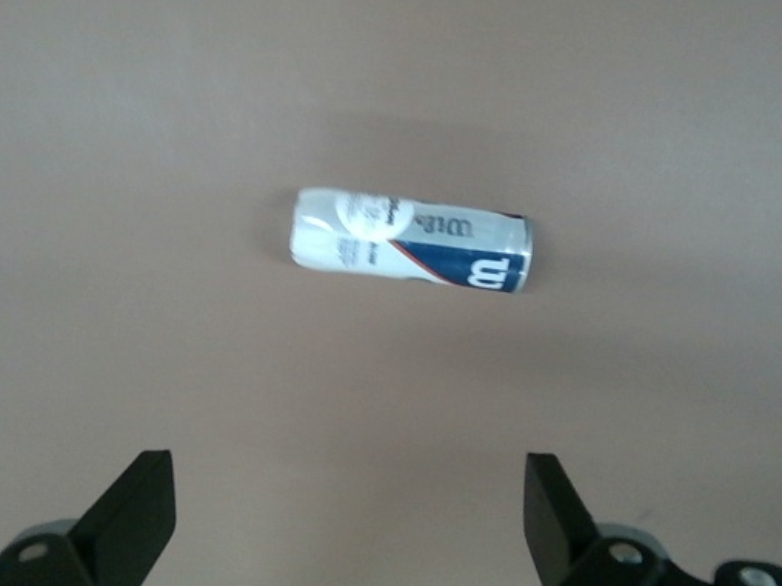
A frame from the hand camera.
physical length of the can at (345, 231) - 8.4 in
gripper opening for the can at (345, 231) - 2.7 in
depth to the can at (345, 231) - 20.6 in
